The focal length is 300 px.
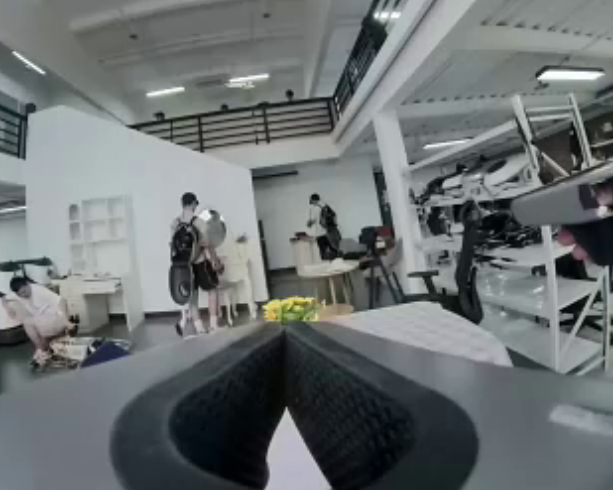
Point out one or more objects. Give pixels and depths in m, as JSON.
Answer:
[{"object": "yellow flowers", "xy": [288, 310], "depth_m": 1.059}]

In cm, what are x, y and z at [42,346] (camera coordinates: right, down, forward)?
(-276.8, 124.8, 259.4)

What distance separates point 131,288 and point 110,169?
1848 mm

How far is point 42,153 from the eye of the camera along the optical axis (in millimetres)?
3763

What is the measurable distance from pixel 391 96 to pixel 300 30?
17.487 feet

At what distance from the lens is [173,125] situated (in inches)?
224.82

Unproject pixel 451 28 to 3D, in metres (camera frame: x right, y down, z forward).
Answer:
(1.109, -1.523, 1.715)

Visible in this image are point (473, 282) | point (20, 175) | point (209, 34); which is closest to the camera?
point (473, 282)

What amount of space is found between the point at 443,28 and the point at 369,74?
1.45 m

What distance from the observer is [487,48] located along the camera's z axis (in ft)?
6.74

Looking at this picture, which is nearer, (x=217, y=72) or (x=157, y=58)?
(x=157, y=58)

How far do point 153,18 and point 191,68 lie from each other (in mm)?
2152

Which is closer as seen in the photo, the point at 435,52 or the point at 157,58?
the point at 435,52

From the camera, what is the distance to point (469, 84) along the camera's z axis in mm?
3459

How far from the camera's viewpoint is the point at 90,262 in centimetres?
384.8

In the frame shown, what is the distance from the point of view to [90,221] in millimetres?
3803

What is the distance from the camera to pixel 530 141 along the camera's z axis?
1.47 metres

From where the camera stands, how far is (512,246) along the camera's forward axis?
2022mm
